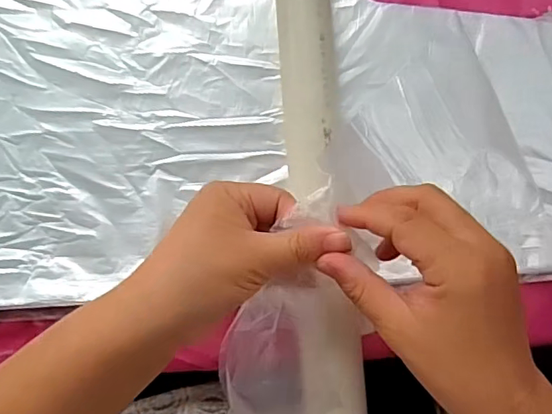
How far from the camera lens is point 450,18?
0.361 metres

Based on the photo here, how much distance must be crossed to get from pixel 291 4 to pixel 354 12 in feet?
0.180

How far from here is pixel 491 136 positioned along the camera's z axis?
13.21 inches

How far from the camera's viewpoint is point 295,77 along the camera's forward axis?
0.338 m

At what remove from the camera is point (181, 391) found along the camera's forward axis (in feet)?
1.332

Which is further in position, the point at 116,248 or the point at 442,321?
the point at 116,248

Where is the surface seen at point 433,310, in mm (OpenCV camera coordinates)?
(71, 46, 228)

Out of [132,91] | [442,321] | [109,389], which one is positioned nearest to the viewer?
[442,321]

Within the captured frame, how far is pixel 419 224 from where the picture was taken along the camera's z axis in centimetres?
23.3

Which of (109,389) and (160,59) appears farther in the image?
(160,59)

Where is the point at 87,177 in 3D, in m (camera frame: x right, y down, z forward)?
(-0.131, -0.022, 0.362)

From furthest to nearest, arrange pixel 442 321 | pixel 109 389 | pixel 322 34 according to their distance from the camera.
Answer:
pixel 322 34
pixel 109 389
pixel 442 321

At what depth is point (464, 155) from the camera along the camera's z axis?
32.9cm

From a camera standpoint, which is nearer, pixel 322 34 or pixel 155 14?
pixel 322 34

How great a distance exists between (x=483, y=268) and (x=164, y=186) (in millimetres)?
225

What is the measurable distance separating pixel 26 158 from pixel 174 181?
0.102 m

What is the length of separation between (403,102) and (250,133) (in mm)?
111

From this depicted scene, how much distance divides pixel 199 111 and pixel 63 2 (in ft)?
0.416

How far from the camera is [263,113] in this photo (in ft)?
1.189

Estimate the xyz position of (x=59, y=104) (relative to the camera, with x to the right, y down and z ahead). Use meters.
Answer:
(-0.151, -0.073, 0.361)

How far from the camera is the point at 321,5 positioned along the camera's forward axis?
330mm

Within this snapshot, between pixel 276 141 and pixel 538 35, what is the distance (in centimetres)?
21.3

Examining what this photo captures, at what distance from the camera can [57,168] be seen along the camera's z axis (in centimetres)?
36.1
